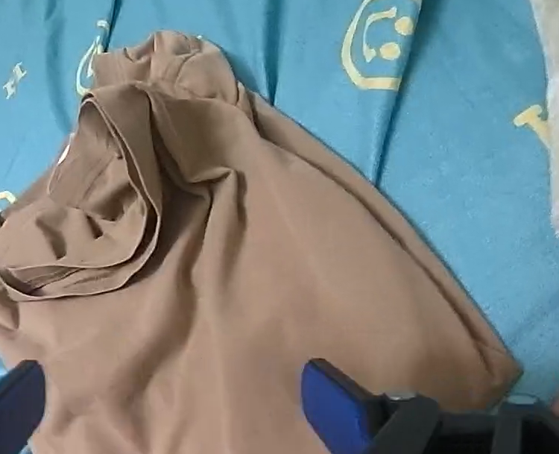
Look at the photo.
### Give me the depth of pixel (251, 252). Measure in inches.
11.3 inches

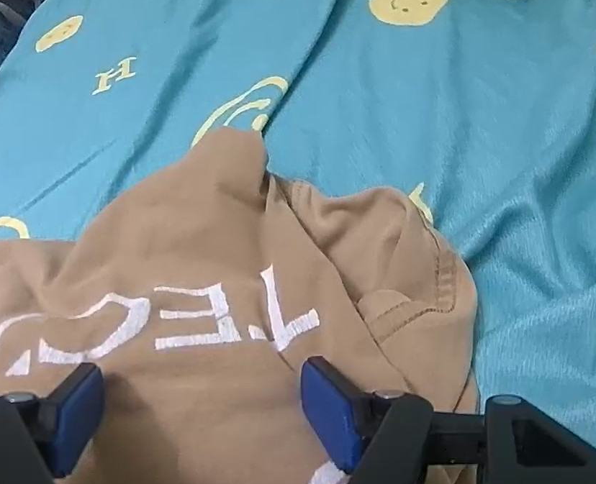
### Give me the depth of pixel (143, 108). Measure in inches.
14.3 inches

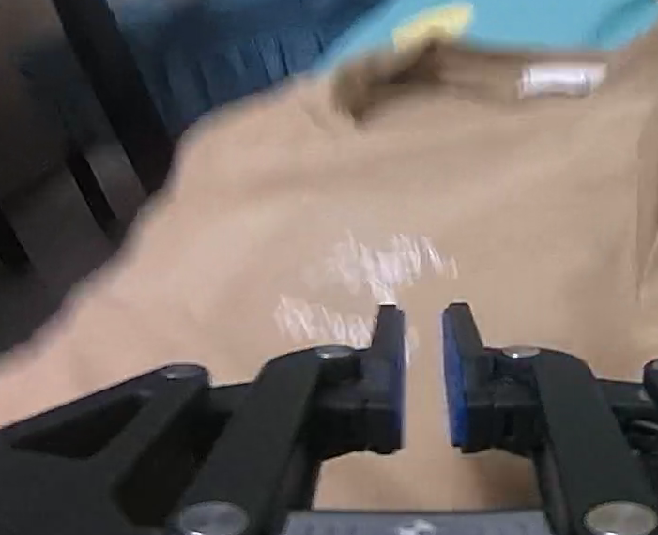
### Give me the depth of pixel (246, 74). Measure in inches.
36.1 inches

